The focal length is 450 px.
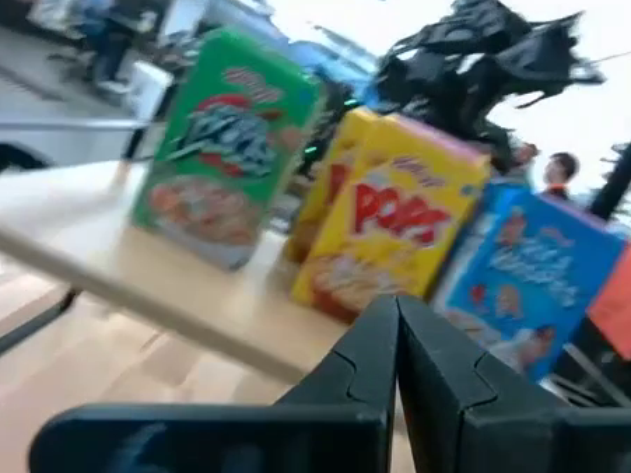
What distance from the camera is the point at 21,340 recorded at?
371 millimetres

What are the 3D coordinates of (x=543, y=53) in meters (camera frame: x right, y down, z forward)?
(0.219, -0.176, 0.414)

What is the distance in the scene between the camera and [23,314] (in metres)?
0.399

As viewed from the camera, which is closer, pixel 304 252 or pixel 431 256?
pixel 431 256

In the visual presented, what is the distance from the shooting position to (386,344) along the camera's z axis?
7.6 cm

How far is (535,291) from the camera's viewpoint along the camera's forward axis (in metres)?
0.250

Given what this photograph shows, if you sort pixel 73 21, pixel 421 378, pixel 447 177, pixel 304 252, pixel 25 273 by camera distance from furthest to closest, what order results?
pixel 73 21 > pixel 25 273 > pixel 304 252 > pixel 447 177 > pixel 421 378

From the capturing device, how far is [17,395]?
32.4 centimetres

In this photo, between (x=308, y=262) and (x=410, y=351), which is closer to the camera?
(x=410, y=351)

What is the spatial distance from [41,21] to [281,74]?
6.601m

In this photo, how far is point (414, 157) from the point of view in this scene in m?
0.262

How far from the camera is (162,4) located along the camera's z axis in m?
5.396

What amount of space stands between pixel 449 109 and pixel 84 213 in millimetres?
358

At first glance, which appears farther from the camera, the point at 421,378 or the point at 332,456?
the point at 421,378

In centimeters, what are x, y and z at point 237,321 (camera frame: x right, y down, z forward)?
(-3.9, 4.3, 23.3)

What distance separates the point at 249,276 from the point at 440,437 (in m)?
0.231

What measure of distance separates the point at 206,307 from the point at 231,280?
0.137ft

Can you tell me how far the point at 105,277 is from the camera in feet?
0.716

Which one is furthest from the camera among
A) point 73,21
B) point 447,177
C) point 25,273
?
point 73,21

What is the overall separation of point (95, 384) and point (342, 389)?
359mm

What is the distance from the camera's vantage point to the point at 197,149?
27.5 centimetres

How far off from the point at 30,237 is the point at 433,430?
0.213m

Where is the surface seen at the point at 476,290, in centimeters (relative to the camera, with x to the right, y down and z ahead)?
(9.3, 3.1, 25.4)
